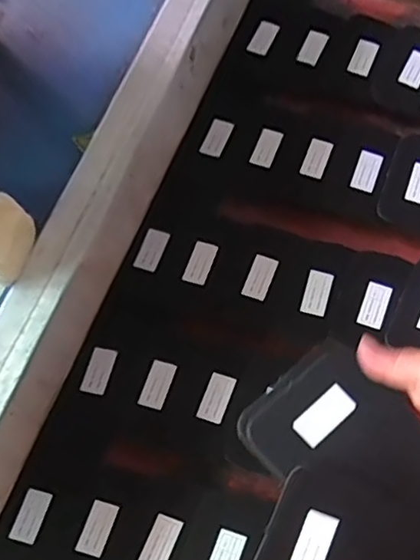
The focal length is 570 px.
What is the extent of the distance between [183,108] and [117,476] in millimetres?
292

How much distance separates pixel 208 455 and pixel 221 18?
0.35 meters

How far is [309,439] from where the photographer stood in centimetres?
36.3

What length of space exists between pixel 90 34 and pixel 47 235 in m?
0.17

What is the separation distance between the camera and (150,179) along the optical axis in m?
0.47

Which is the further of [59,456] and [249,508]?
[59,456]

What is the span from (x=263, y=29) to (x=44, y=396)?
444mm

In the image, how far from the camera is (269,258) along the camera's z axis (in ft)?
1.70

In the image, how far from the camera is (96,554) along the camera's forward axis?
41.9 centimetres

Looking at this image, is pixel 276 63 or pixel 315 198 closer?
pixel 315 198

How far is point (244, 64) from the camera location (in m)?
0.64

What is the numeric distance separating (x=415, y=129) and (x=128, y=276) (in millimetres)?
303

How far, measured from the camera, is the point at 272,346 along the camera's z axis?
47.7cm

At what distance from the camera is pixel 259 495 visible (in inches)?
16.48

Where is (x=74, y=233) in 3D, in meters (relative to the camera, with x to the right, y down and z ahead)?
(-0.086, -0.025, 0.421)

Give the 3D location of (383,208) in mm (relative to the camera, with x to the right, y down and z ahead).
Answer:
(156, -62, 520)

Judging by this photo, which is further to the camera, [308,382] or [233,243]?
[233,243]

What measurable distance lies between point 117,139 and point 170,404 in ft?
0.65

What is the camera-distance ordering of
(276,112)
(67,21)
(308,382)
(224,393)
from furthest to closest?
1. (276,112)
2. (67,21)
3. (224,393)
4. (308,382)

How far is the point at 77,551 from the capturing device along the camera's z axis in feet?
1.39

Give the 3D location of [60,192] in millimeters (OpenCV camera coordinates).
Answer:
(-96, -52, 436)

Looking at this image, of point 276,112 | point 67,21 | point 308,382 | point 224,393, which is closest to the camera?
point 308,382

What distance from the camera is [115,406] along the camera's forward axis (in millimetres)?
482
